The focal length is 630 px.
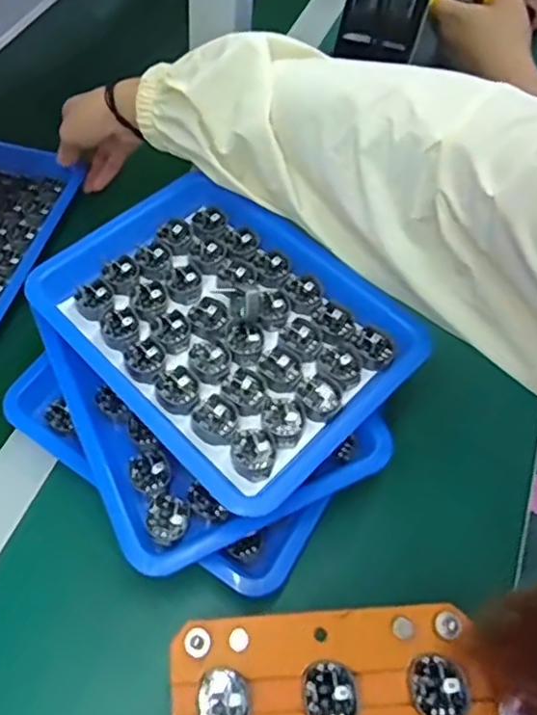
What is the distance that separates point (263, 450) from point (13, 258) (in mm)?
290

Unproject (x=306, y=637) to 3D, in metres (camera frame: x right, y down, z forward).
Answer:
(0.016, 0.135, 0.337)

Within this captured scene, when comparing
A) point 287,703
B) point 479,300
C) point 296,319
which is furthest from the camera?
point 296,319

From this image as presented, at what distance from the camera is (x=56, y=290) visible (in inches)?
15.93

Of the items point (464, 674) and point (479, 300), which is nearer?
point (464, 674)

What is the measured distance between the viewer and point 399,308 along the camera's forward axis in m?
0.43

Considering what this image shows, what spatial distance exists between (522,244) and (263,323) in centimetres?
16.6

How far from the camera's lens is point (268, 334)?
0.42 metres

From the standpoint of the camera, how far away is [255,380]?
0.40m

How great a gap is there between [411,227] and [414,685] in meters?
0.23

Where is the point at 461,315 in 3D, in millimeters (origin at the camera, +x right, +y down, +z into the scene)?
(110, -27, 385)

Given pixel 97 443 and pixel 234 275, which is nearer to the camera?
pixel 97 443

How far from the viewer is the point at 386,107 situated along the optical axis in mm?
349

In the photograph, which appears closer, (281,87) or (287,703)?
(287,703)

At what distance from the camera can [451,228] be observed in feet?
1.14

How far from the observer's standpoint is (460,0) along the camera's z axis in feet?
2.18

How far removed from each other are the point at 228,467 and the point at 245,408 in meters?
0.04

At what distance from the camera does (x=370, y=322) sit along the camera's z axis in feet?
1.40

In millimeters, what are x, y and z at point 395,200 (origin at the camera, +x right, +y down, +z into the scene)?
(73, -93, 372)

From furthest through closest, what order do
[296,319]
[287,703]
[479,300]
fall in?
[296,319], [479,300], [287,703]

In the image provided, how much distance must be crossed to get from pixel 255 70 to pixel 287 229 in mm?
113

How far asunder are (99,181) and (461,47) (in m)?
0.40

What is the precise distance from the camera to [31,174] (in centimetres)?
56.2
